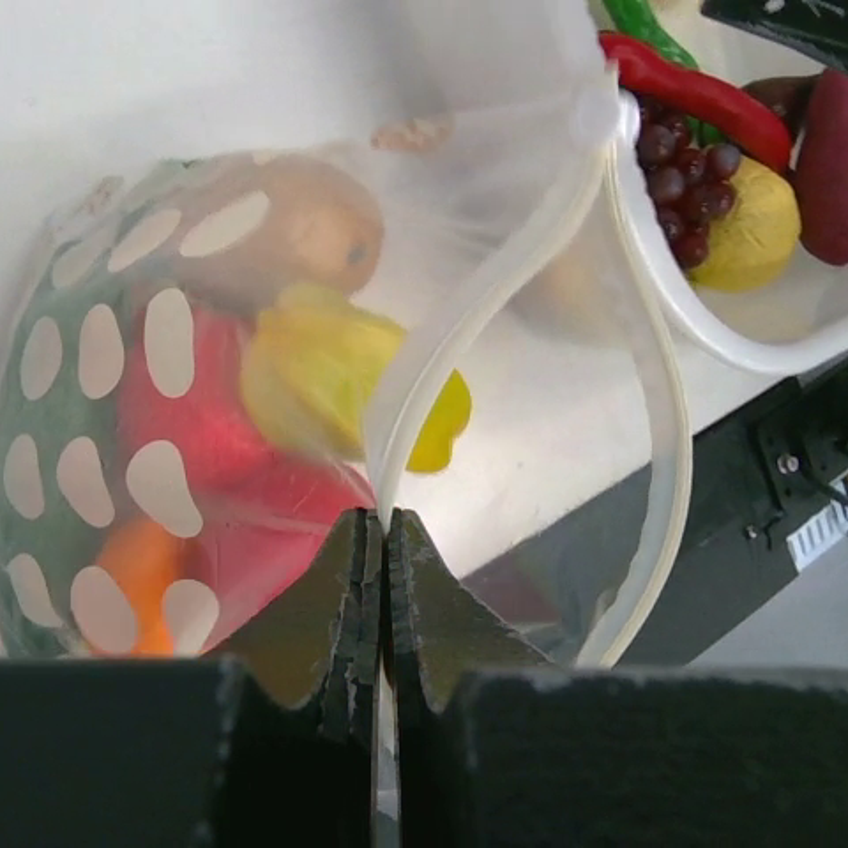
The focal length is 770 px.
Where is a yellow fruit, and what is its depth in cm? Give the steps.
Pixel: (757, 234)
Opposite edges: (728, 291), (781, 177)
Size in pixels = √((781 - 728)² + (291 - 177)²) = 126 px
Real size ≈ 6.7 cm
Distance = focal length × real size / size in pixels = 770 × 6.7 / 126 = 40.9 cm
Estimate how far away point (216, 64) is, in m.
0.38
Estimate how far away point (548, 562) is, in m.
0.46
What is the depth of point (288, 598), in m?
0.10
